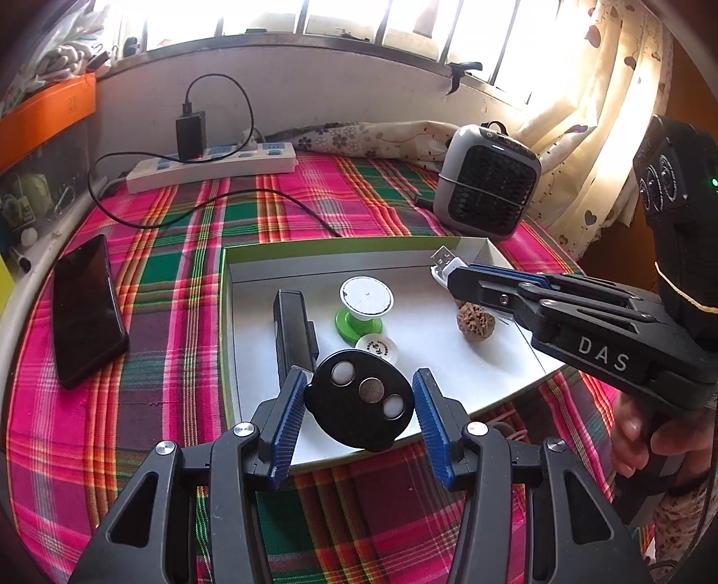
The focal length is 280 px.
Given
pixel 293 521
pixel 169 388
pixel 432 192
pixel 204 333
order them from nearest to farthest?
pixel 293 521 < pixel 169 388 < pixel 204 333 < pixel 432 192

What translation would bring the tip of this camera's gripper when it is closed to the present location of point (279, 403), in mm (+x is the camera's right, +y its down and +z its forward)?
(-28, 0, -39)

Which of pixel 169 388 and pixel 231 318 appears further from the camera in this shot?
pixel 231 318

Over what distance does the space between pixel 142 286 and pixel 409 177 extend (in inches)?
16.05

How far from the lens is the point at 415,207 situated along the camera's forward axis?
1.129ft

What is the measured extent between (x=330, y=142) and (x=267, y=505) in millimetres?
480

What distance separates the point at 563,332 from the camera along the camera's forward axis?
0.256 ft

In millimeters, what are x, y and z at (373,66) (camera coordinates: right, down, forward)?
(25, -424, 355)

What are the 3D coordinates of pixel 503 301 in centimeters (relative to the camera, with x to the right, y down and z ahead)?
(7.0, -0.2, 12.1)

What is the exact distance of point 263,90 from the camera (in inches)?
13.38

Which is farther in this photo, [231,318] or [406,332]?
[406,332]

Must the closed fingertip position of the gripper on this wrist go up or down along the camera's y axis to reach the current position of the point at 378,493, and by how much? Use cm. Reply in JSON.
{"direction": "down", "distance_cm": 6.8}

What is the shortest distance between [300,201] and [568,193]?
0.722m

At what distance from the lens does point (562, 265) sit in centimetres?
35.0

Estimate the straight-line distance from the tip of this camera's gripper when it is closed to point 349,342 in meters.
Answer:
0.056

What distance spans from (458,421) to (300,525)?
0.101 m

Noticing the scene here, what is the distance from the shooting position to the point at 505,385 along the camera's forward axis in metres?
0.186

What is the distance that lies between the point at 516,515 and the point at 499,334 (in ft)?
0.494

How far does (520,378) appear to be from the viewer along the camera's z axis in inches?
7.58

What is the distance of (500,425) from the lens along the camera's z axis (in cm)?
14.9

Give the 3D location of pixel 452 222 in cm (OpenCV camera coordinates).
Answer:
(11.3, -10.0, 31.0)

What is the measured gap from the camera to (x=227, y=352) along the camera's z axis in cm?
14.1

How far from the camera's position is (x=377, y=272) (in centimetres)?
23.2

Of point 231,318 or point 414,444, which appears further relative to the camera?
point 231,318

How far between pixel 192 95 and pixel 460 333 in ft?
1.711

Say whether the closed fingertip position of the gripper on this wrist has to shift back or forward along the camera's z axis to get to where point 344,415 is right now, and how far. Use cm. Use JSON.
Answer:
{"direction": "back", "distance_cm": 2.0}

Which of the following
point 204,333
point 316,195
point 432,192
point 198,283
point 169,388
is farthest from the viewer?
point 432,192
